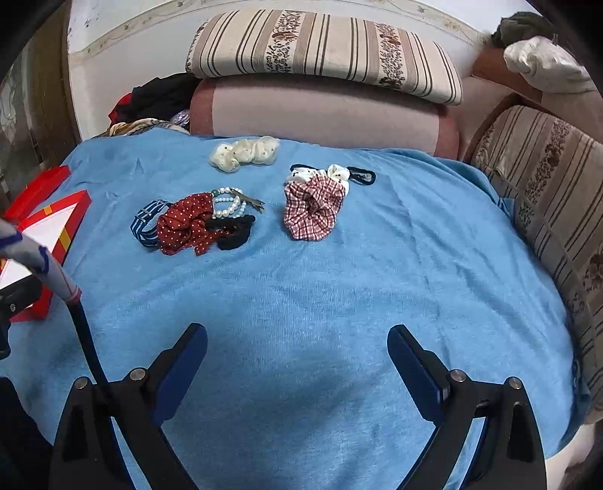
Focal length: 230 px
<question>Measured from the camera, is the pink bolster at (320, 113) farther than the blue towel at (302, 302)?</question>
<answer>yes</answer>
<question>So how far away from us is the surface at (283, 314) in this picture (centimeters)? No need to be exact. Spell it out.</question>
<answer>twenty-one centimetres</answer>
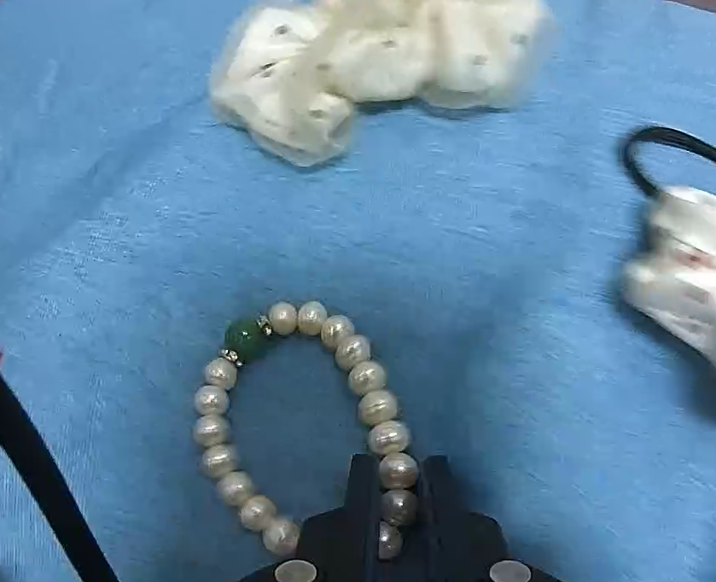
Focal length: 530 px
<question>Measured from the camera, is the cream scrunchie at (386, 62) farther than the blue cloth at (573, 557)?</question>
<answer>yes</answer>
<question>So how far away from us is the surface at (288, 160) in this picture (centimeters)? No need to be exact. Spell it out.</question>
<answer>nineteen centimetres</answer>
